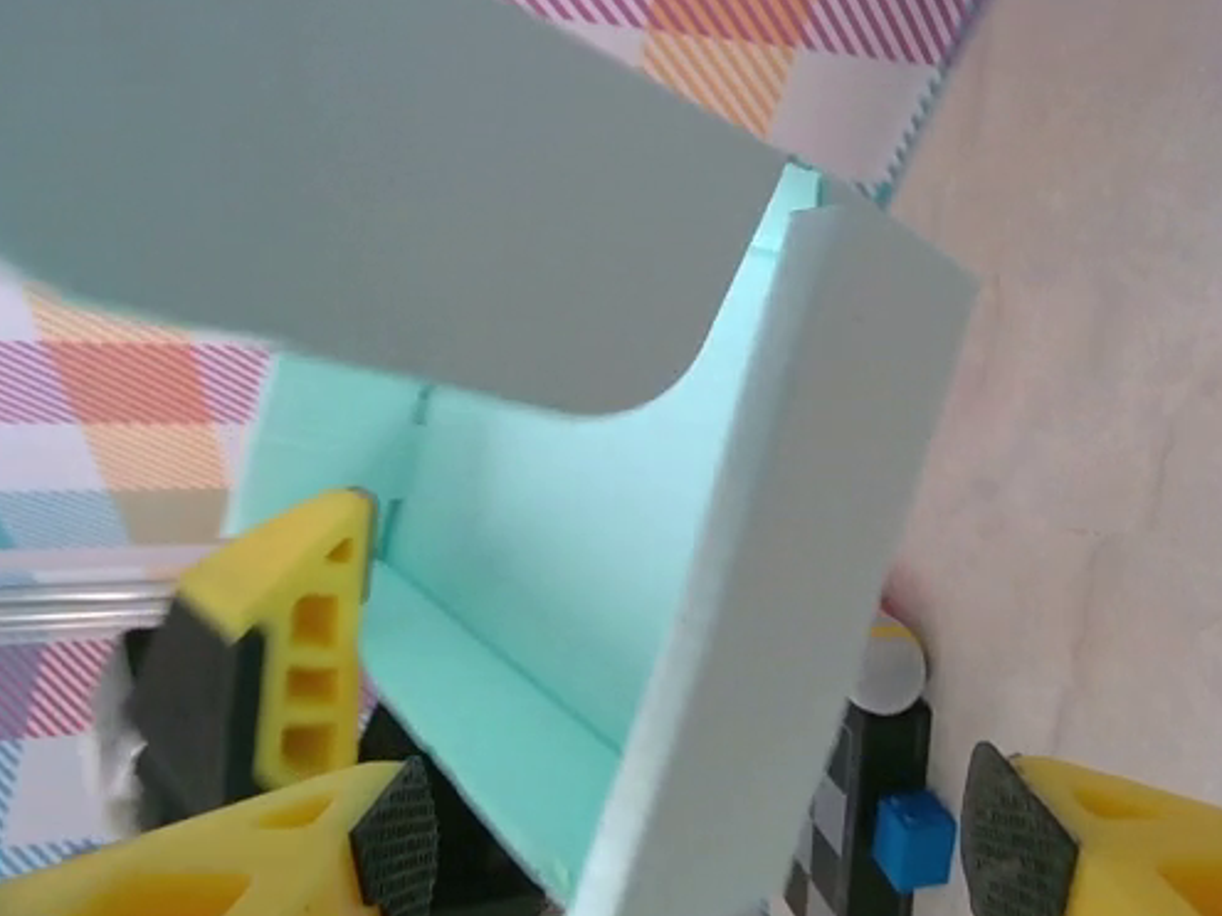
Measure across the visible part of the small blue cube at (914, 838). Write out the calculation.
Actual size ~ 5.0 cm
Edge pixels: (914, 793), (914, 890)
Size in the image = 890 - 793 = 97 px
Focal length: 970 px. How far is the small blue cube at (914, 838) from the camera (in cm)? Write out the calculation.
Depth = focal length * actual size / size in the image = 970 * 5.0 / 97 = 50.0 cm
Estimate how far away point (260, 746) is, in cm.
17.3
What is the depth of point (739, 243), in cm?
10.8
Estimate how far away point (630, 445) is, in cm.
19.2
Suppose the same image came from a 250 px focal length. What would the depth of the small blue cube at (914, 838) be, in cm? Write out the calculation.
Depth = focal length * actual size / size in the image = 250 * 5.0 / 97 = 12.9 cm
